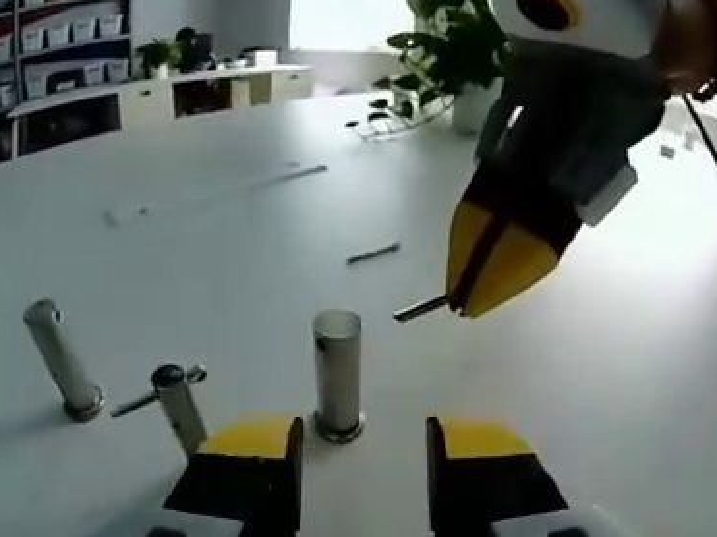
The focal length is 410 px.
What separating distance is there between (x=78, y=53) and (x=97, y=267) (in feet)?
16.235

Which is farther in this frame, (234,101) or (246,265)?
(234,101)

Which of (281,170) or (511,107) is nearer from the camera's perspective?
(511,107)

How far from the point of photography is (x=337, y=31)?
338.5cm

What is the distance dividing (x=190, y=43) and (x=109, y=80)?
1674mm

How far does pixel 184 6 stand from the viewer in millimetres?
4084

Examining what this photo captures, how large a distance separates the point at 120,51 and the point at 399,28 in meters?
3.329

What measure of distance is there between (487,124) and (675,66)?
0.105 m

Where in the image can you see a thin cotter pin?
(142, 395)

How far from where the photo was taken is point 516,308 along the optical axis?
28.0 centimetres

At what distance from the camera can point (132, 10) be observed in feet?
11.838

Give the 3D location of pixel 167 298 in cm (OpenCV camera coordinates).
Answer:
(-13.9, 2.4, 27.5)

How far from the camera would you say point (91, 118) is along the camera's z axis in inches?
139.39

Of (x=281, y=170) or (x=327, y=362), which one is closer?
(x=327, y=362)

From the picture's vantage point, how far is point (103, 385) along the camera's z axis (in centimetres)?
19.7

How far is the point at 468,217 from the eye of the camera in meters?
0.179

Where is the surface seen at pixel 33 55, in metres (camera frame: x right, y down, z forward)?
(-3.630, -2.280, 2.978)

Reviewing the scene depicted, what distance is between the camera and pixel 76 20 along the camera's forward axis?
3.232m
